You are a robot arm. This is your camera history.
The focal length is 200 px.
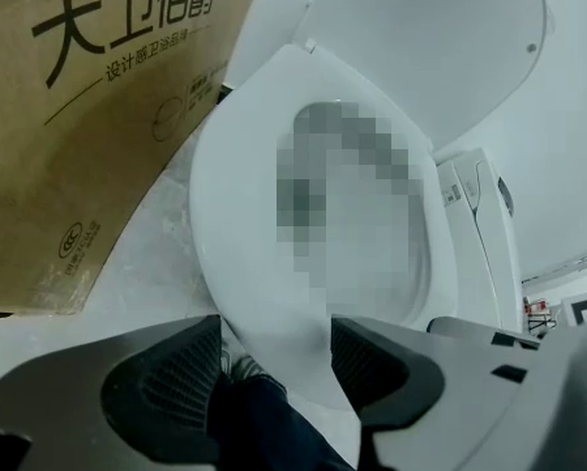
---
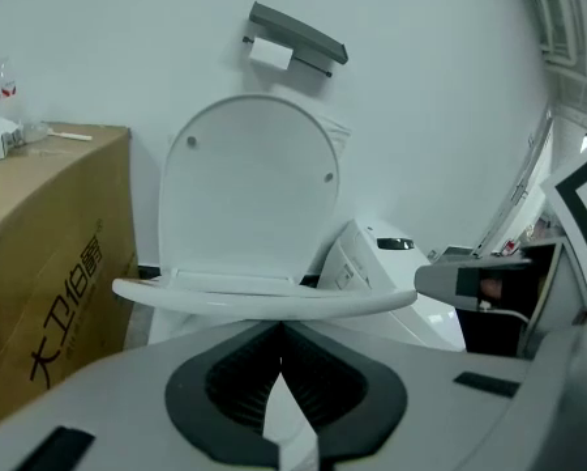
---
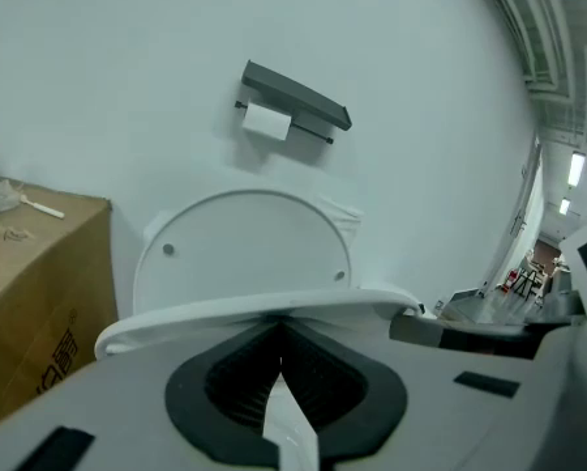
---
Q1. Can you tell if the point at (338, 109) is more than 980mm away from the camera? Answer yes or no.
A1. no

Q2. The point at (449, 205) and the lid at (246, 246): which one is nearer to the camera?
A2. the lid at (246, 246)

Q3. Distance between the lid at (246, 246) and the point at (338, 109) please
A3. 441mm

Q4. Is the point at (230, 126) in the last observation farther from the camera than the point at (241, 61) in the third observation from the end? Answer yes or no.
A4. no

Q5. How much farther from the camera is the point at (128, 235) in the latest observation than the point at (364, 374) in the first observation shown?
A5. 378mm

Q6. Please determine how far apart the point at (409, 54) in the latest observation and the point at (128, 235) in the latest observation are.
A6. 1073mm

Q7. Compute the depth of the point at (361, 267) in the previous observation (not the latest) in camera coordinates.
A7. 711mm

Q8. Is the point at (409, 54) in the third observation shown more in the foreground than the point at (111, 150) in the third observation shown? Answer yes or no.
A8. no

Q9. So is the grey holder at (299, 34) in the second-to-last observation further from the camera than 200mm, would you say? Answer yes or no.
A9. yes

